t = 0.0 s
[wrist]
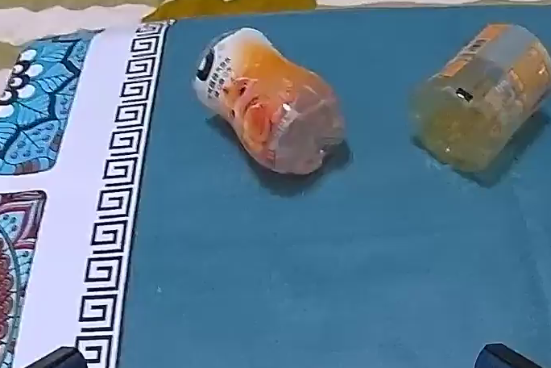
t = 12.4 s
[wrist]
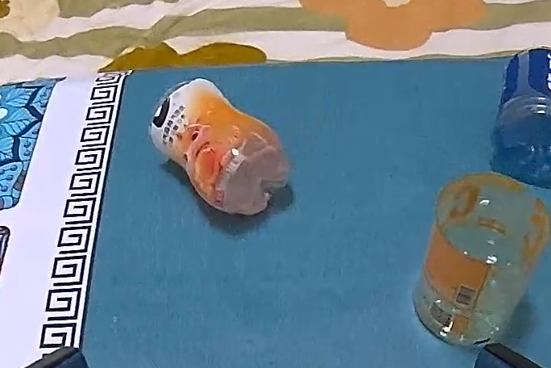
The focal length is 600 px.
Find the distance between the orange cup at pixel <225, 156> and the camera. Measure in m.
0.346 metres.
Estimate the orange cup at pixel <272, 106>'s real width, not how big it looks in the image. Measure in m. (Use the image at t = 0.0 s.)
0.054 metres.
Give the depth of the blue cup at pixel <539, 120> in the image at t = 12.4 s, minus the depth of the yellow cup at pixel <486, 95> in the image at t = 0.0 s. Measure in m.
0.058 metres.
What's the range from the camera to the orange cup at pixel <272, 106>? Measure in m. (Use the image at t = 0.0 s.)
0.319 metres.
